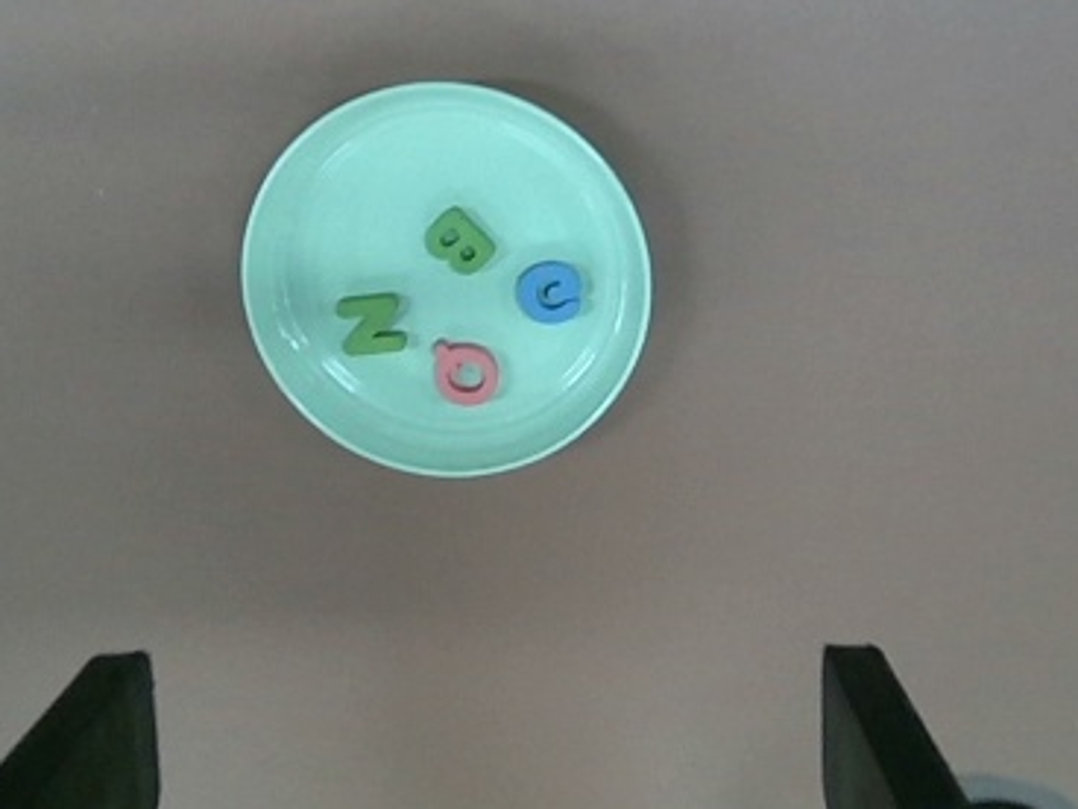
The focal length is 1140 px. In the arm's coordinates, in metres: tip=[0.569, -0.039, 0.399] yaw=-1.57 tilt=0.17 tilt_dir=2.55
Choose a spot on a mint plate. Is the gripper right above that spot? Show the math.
Mint plate: pixel (317, 218)
Where the gripper would land: (608, 178)
Gap right in the picture ≈ -0.144 m
Gap up in the picture ≈ -0.023 m
Picture right, in the arm's axes = (cos(yaw), sin(yaw)) = (cos(-1.57), sin(-1.57)) = (0.001, -1.000)
Picture up, in the arm's axes = (-sin(yaw), cos(yaw)) = (1.000, 0.001)
Move = gap right * picture right + gap up * picture up = -0.144 * (0.001, -1.000) + (-0.023) * (1.000, 0.001) = (-0.023, 0.144) m
Goal = tip + move = (0.569, -0.039) + (-0.023, 0.144) = (0.546, 0.105) m
Distance to move = sqrt((-0.023)^2 + 0.144^2) = 0.146 m
Lined up (within 0.02 m)? 0.146 >= 0.02, so no
